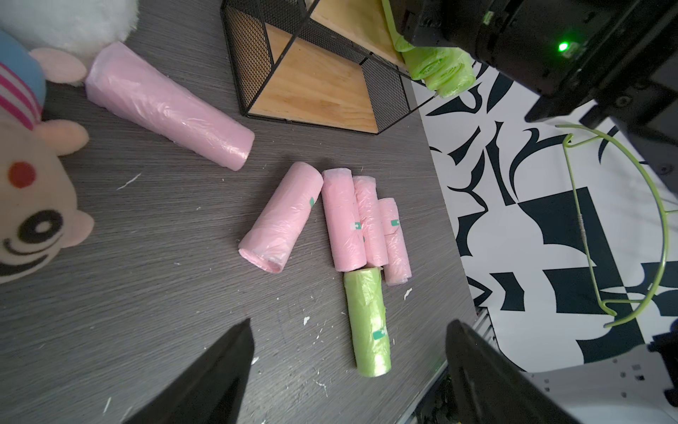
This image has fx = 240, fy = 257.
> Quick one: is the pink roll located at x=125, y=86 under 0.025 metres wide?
No.
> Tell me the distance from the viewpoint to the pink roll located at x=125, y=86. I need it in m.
Approximately 0.205 metres.
